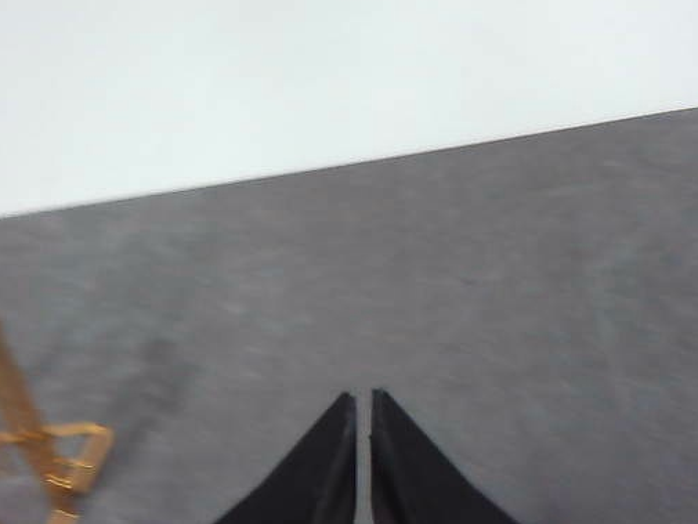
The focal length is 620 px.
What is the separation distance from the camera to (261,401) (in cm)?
40.3

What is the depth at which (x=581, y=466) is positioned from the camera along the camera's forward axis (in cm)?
32.2

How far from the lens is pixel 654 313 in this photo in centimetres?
41.9

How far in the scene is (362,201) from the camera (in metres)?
0.640

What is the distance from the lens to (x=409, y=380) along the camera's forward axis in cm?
39.7

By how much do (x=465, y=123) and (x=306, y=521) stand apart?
685 millimetres

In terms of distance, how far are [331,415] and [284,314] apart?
0.377 m

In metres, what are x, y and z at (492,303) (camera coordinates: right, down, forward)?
(0.106, 0.031, 0.456)

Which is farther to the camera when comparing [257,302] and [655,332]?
[257,302]

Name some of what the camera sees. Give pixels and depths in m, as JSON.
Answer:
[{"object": "cup holder", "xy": [3, 403], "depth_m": 0.311}, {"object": "desk", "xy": [528, 279], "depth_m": 0.474}]

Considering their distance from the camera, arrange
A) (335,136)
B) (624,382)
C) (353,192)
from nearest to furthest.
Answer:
1. (624,382)
2. (353,192)
3. (335,136)

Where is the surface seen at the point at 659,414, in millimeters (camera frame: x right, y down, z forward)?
(172, 84, 344)

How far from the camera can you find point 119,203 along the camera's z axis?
73.1cm

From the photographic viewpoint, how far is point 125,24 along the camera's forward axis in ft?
2.179

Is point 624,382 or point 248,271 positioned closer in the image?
point 624,382

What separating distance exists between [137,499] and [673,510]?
27.6cm

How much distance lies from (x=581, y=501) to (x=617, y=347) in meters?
0.123

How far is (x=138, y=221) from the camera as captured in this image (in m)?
0.678
